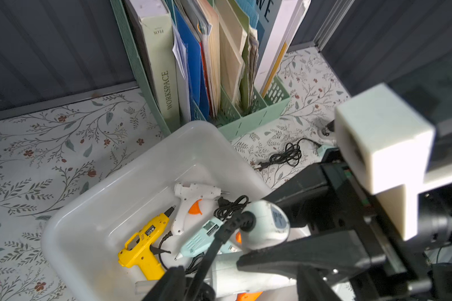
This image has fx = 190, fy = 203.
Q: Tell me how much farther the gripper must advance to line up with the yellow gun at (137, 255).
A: 7.3 inches
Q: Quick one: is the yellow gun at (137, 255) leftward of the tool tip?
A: yes
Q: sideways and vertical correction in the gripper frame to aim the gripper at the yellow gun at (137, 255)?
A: 7.4 inches left; 8.2 inches down
